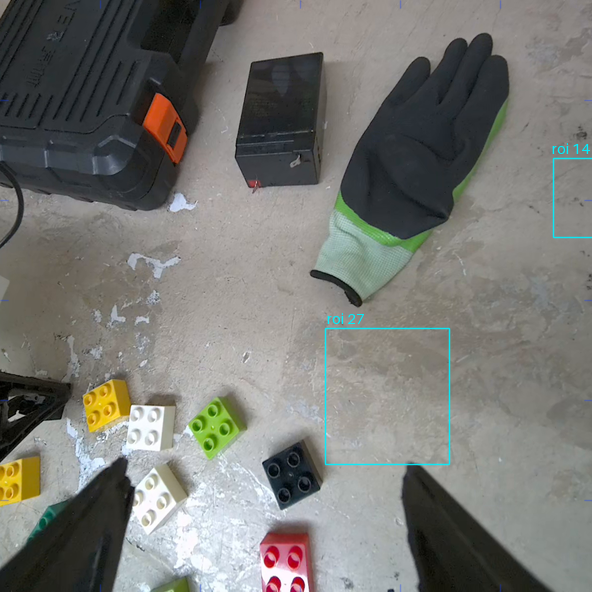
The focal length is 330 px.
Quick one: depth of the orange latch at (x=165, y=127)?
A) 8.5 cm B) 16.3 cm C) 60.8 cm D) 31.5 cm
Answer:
D) 31.5 cm
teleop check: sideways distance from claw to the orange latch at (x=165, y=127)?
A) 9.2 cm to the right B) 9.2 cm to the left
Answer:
B) 9.2 cm to the left
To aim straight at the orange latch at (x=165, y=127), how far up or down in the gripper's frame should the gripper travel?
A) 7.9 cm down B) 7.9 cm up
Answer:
B) 7.9 cm up
